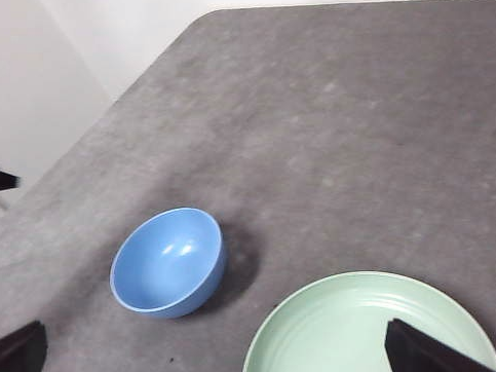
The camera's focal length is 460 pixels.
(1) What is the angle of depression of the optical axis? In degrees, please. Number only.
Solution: 41
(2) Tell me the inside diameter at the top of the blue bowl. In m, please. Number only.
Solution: 0.129
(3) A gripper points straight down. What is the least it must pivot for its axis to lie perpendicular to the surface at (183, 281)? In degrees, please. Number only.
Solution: 2
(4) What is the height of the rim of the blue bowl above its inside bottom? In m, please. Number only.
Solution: 0.052
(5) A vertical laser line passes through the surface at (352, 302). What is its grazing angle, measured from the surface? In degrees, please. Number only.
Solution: 62
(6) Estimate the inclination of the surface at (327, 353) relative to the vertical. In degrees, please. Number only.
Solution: 82
